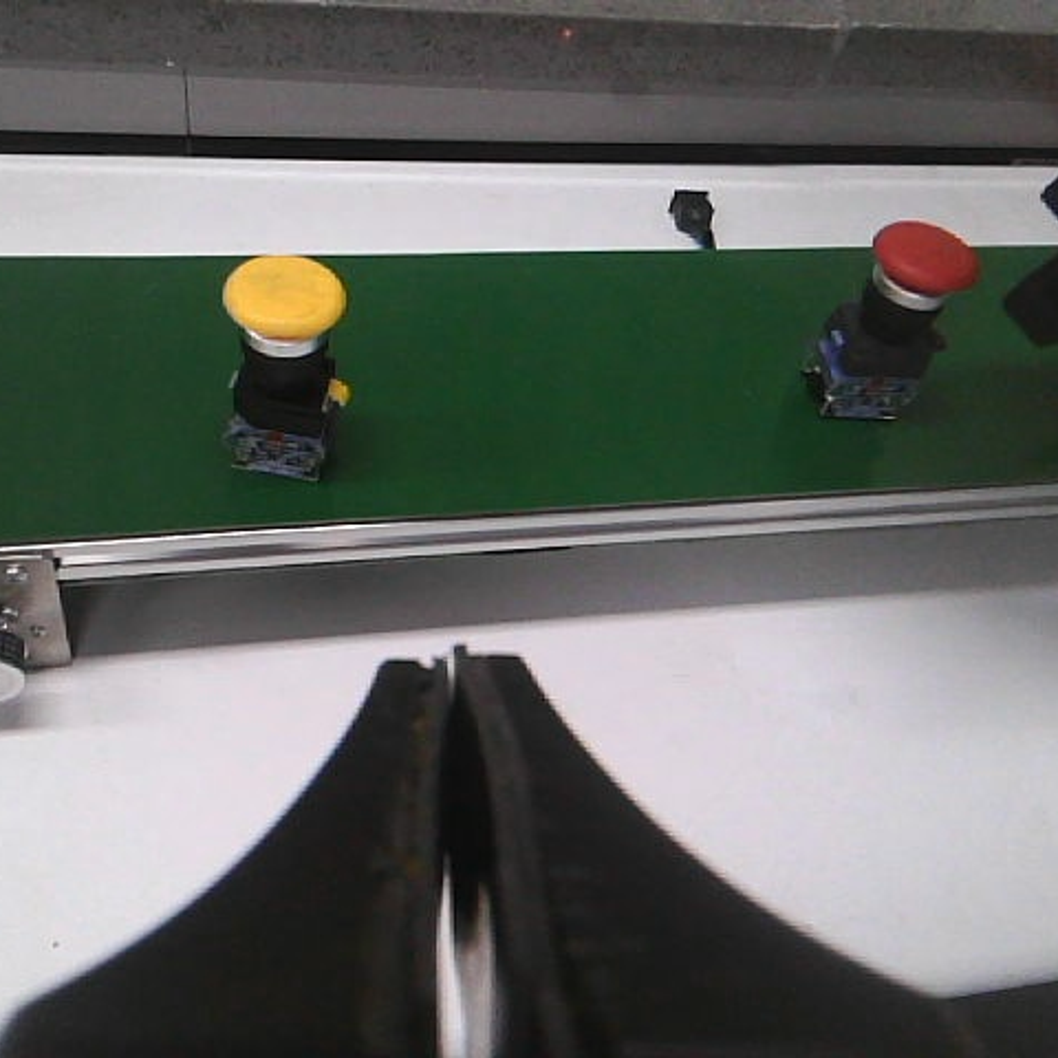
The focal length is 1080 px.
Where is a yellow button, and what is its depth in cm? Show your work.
Location: (285, 298)
Edge pixels: (223, 298), (347, 298)
Size in the image = 347 - 223 = 124 px
Real size ≈ 3.8 cm
Distance from the camera = focal length * real size / size in the image = 1080 * 3.8 / 124 = 33.1 cm
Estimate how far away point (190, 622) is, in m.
0.420
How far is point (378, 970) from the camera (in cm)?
6.2
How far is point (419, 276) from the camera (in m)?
0.464
